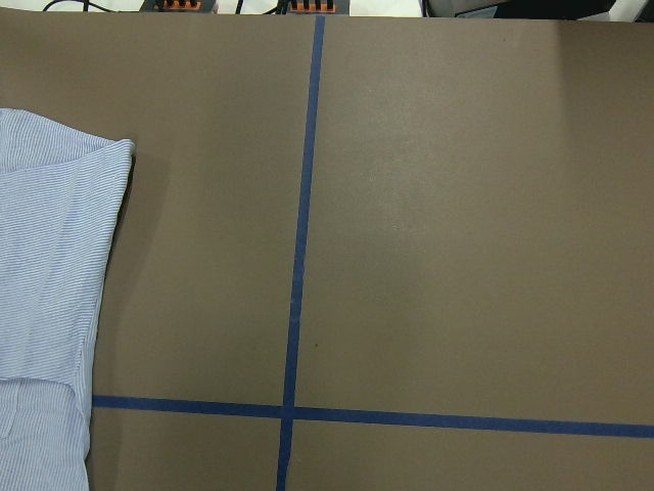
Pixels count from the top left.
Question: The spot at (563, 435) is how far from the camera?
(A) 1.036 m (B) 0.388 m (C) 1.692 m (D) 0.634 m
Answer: (B) 0.388 m

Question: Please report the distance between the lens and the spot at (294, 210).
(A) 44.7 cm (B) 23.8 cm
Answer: (A) 44.7 cm

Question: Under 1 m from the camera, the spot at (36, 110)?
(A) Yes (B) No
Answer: (A) Yes

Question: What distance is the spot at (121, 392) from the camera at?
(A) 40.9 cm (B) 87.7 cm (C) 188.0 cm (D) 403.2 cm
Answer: (A) 40.9 cm

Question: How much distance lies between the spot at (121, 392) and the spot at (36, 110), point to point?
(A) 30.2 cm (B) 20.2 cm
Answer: (A) 30.2 cm

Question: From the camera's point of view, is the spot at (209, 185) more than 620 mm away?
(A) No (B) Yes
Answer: (A) No

